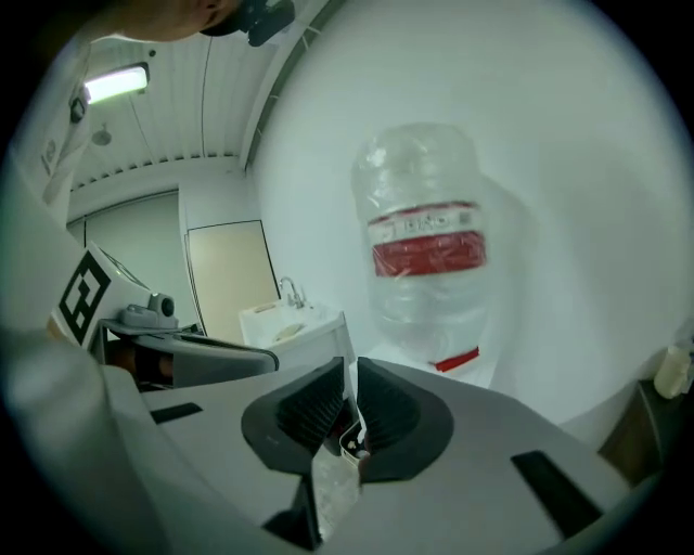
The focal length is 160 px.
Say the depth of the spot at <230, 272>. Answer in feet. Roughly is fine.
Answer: roughly 5ft
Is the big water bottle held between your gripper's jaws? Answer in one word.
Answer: No
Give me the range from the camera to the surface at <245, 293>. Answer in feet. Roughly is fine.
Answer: roughly 5ft
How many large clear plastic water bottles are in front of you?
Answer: Just one
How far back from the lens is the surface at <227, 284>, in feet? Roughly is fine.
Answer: roughly 5ft
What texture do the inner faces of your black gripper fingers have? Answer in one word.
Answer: Ridged
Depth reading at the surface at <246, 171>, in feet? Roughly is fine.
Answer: roughly 6ft
